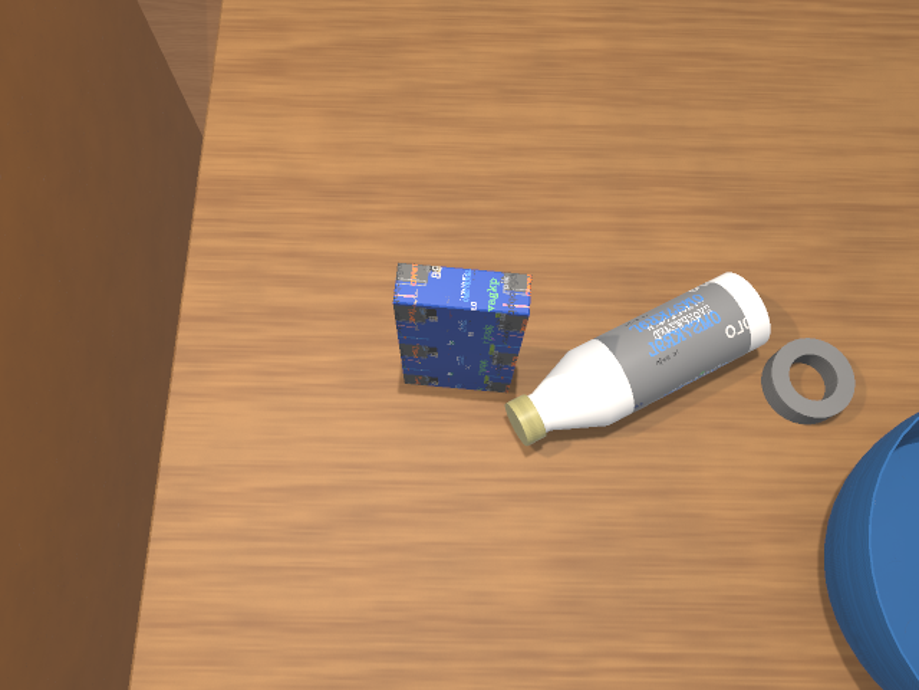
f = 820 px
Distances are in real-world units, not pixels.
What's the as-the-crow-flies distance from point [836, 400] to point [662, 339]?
5.1 in
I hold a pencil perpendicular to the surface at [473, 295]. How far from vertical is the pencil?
0 degrees
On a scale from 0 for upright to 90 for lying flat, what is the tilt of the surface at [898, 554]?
90 degrees
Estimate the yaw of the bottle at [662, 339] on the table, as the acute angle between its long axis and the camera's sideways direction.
27 degrees
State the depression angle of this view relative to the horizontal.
71 degrees
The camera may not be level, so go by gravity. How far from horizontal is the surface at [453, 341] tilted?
90 degrees
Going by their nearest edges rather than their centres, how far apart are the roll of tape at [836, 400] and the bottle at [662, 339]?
0.5 in
